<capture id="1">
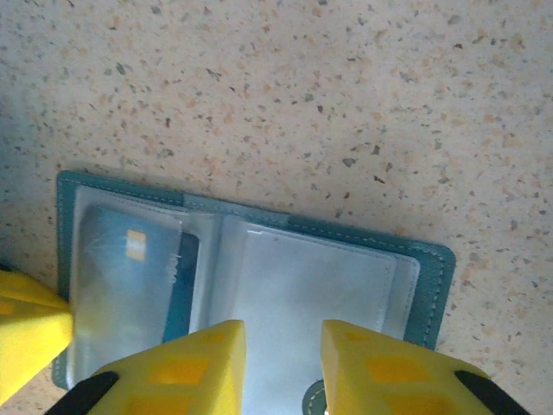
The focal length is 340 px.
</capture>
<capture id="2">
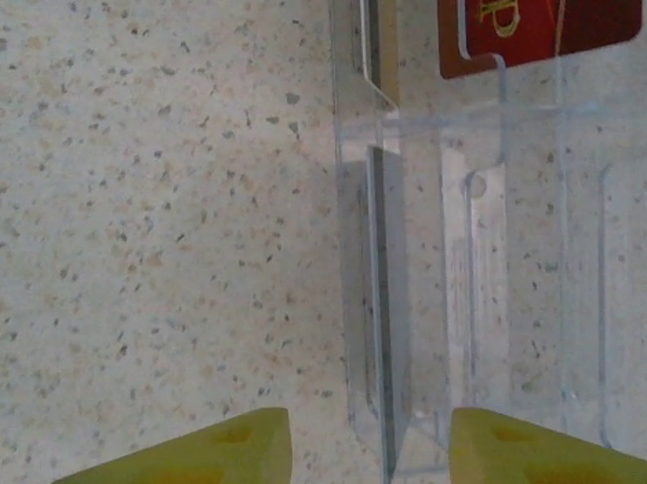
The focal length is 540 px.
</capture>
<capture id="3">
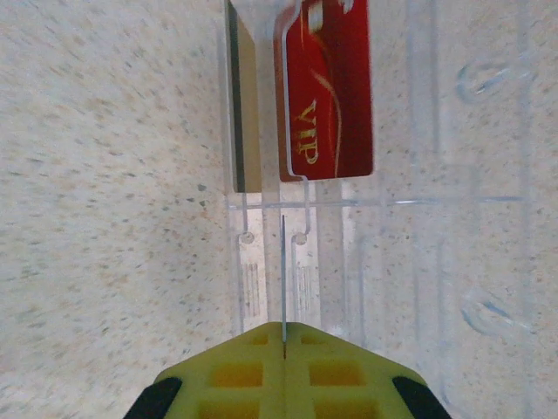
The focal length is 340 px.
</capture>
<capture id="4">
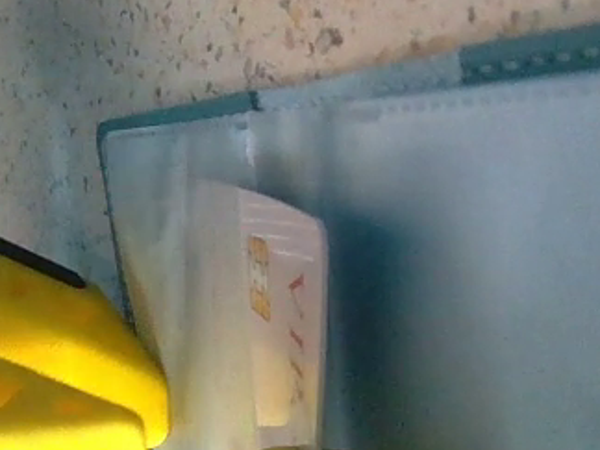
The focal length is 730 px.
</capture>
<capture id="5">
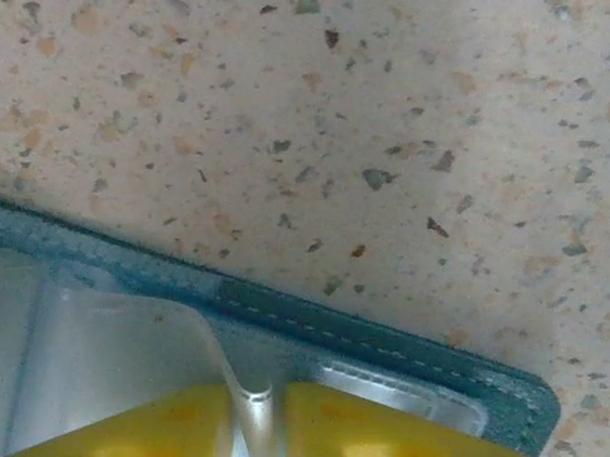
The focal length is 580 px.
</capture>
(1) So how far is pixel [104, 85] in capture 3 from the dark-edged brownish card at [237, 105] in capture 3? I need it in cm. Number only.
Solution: 7.7
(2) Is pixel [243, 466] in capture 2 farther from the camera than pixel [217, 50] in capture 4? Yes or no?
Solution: no
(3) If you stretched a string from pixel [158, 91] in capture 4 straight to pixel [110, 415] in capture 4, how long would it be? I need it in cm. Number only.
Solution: 6.4
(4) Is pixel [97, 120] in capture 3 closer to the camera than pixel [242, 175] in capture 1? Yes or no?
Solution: no
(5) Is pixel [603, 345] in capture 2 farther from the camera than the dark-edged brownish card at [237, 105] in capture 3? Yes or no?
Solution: yes
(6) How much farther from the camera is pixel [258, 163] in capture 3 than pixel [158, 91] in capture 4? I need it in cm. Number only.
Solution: 4.7
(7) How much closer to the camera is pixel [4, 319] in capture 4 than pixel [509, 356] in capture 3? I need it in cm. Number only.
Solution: 10.9
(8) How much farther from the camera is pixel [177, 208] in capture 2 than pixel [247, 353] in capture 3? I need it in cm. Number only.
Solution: 9.5
